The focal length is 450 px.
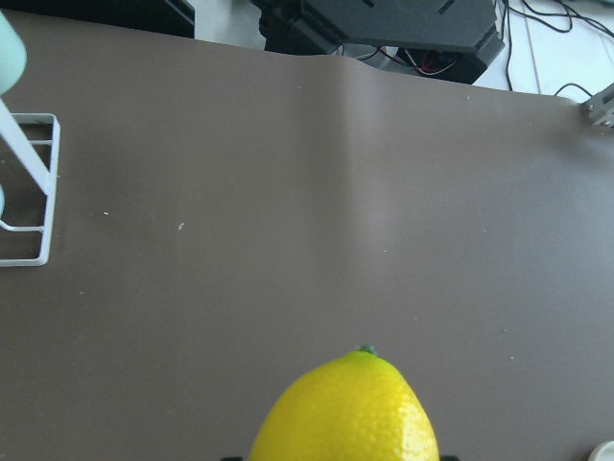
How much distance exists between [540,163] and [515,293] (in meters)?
0.163

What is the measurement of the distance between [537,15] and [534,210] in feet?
1.495

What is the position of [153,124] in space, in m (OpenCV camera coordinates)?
(-0.144, -0.101, 0.415)

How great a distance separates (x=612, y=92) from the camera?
518 mm

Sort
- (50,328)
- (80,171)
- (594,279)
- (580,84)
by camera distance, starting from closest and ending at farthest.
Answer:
(50,328) → (80,171) → (594,279) → (580,84)

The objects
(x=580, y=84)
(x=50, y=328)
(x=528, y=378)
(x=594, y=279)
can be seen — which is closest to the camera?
(x=50, y=328)

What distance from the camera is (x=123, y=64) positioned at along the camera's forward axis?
1.402ft

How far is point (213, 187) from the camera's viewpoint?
410 mm

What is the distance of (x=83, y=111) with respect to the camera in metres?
0.403

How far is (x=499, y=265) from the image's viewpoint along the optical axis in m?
0.455

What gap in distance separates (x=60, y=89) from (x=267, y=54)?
20.1 centimetres

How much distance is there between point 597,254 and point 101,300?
502mm

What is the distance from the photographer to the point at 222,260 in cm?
39.1

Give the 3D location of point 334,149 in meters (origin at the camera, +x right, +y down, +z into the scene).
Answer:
(0.027, -0.085, 0.453)

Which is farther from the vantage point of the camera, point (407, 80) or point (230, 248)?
point (407, 80)

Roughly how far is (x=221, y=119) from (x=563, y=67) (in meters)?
0.600

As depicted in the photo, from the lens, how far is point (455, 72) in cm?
56.8

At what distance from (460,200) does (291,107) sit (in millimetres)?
202

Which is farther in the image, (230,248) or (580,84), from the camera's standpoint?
(580,84)

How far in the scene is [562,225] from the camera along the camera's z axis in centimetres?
49.0

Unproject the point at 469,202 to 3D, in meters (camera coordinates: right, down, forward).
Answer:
(0.171, -0.033, 0.471)

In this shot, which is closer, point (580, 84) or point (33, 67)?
point (33, 67)

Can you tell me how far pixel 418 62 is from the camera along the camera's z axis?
594 millimetres
